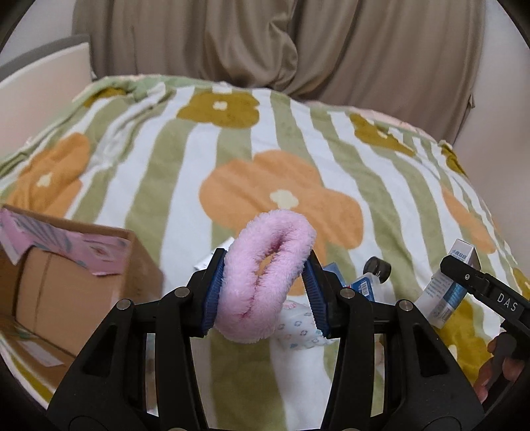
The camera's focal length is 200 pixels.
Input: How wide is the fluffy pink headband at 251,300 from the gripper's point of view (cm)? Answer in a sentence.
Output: The width across the fluffy pink headband at 251,300 works out to 3.6 centimetres.
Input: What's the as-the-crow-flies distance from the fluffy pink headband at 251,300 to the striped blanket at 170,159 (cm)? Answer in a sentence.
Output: The vector from the fluffy pink headband at 251,300 to the striped blanket at 170,159 has a length of 36.2 centimetres.
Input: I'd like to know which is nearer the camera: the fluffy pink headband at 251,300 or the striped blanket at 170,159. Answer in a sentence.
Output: Of the fluffy pink headband at 251,300 and the striped blanket at 170,159, the camera is closer to the fluffy pink headband.
